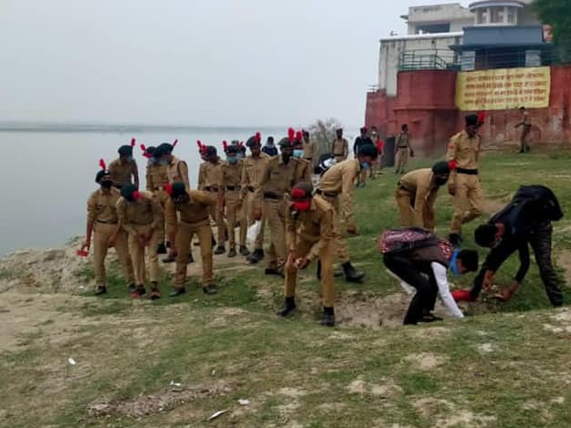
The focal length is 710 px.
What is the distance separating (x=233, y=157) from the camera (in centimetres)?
1159

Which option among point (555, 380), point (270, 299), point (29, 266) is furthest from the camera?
point (29, 266)

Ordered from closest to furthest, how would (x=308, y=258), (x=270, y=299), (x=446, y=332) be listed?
(x=446, y=332)
(x=308, y=258)
(x=270, y=299)

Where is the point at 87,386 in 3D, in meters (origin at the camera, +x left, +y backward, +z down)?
(1.69, -5.97, 1.47)

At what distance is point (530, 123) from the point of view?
2302 centimetres

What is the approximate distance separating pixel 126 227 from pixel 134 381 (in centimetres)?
437

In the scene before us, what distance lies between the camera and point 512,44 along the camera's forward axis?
3062 cm

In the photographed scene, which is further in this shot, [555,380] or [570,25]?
[570,25]

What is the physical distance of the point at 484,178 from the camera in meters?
16.3

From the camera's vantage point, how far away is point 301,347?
20.4ft

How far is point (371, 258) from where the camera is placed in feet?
32.7

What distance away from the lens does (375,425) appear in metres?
4.47

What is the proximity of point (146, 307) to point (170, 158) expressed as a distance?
3454 mm

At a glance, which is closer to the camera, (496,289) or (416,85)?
(496,289)

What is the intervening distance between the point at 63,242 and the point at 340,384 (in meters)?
24.7

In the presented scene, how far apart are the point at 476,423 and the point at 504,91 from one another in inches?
862

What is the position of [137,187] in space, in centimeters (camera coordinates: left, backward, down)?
(223, -1061, -40)

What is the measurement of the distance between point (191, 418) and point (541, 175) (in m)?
12.3

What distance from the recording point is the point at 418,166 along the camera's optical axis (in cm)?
2495

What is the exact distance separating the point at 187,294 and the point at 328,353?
4.26 metres

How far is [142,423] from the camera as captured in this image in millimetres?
5066

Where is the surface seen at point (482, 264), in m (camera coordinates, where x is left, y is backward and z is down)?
(-2.35, -8.41, 0.60)

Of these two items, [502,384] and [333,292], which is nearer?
[502,384]
